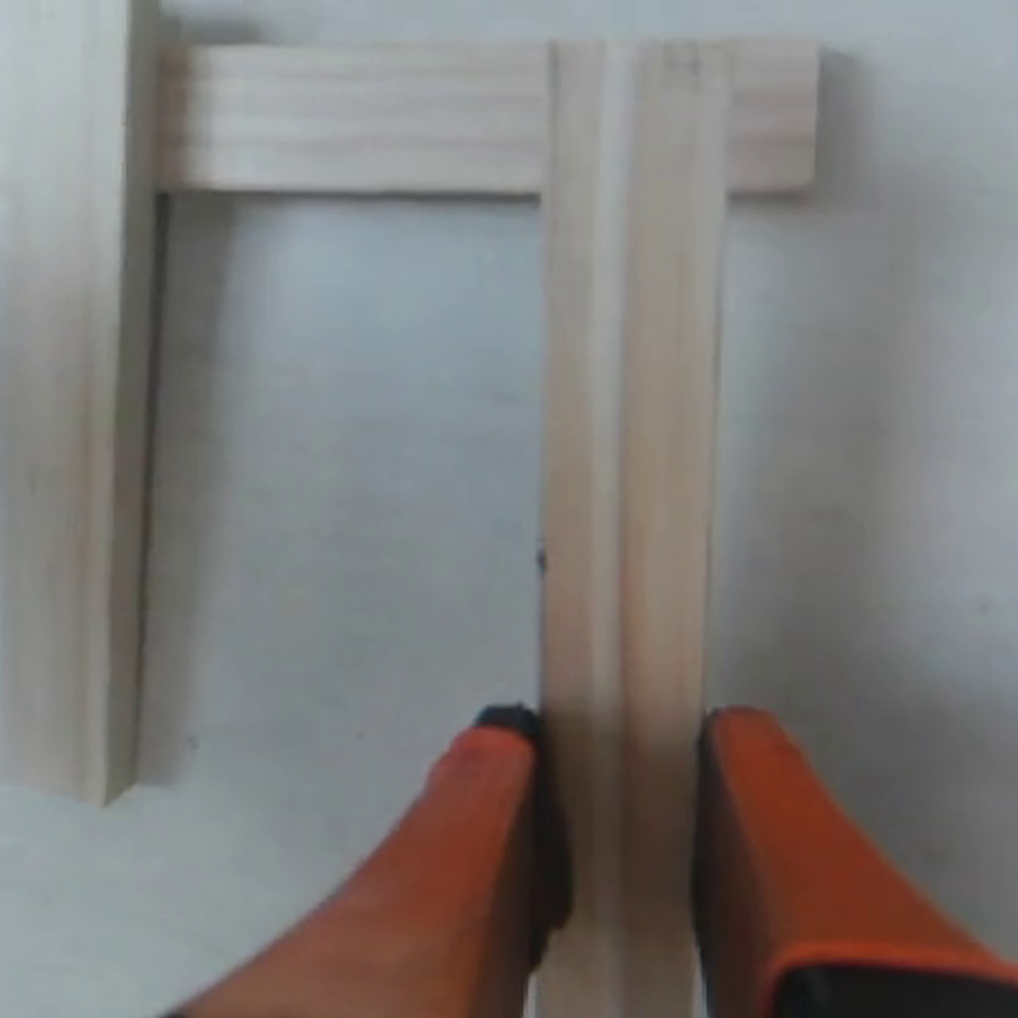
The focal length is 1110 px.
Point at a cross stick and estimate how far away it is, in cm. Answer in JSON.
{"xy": [364, 118], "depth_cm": 13.9}
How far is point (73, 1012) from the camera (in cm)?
17.1
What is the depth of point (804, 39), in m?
0.129
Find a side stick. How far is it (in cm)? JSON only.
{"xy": [77, 384], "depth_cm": 14.7}
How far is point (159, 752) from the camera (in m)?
0.163
